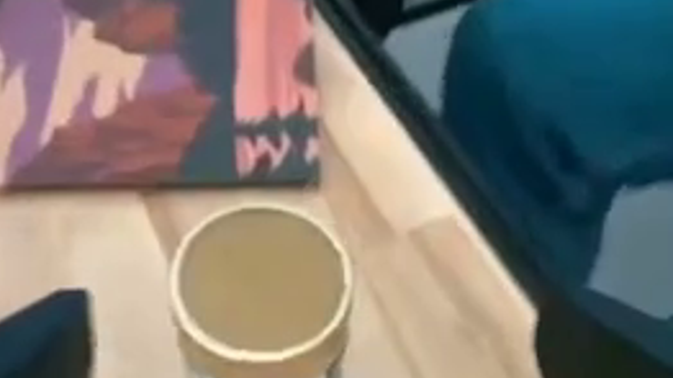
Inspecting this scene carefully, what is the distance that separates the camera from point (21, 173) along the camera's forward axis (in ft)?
1.365

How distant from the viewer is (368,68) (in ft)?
1.570

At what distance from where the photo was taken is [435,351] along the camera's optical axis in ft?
1.226

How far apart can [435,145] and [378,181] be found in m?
0.039

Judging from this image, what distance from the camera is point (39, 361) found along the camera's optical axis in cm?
8.3

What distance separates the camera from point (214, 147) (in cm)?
43.0

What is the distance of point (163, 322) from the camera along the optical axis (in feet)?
1.233

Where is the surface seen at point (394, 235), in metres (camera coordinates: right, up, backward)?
(0.027, -0.022, -0.409)

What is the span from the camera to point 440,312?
384mm

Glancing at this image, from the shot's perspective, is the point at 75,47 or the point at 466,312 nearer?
the point at 466,312

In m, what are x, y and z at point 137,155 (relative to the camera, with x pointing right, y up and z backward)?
(-0.104, 0.017, -0.426)

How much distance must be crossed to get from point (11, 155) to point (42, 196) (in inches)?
1.20

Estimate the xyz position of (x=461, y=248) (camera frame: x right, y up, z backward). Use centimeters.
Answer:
(5.8, -2.8, -40.6)

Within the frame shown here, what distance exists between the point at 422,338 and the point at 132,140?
0.181m

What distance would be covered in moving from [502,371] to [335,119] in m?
0.160

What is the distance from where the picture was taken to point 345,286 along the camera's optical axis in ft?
0.866

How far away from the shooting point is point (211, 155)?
1.403 feet

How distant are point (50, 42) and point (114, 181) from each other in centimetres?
11.5

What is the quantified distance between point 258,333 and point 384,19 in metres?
0.492
